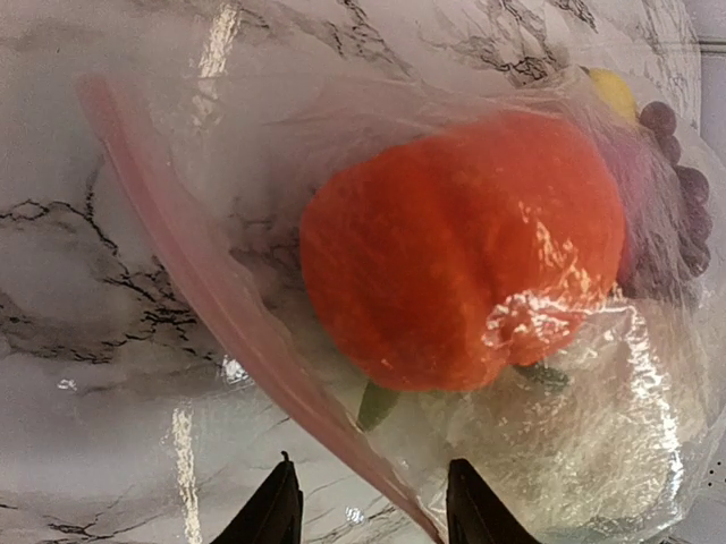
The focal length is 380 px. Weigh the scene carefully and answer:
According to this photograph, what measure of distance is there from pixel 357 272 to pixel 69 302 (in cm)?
7.8

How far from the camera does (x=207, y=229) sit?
0.099 meters

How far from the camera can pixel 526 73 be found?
0.522ft

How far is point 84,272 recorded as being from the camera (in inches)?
3.20

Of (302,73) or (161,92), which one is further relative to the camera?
(302,73)

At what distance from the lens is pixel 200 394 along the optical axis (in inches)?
4.28

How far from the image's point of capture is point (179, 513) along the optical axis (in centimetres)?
11.2

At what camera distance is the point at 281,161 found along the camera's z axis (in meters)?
0.106

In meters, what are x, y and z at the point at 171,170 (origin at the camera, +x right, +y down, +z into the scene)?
(-0.052, -0.029, 0.089)

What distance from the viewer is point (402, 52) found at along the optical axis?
0.119 metres

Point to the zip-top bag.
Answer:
[635, 453]

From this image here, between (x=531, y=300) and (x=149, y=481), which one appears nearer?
(x=531, y=300)

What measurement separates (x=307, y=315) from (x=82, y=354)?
2.85 inches

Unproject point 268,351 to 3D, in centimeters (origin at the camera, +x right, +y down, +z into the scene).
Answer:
(-3.3, 2.3, 11.9)

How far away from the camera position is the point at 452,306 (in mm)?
70

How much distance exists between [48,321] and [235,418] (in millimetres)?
68

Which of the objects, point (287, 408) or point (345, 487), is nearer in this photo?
point (287, 408)

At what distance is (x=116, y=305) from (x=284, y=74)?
0.081m
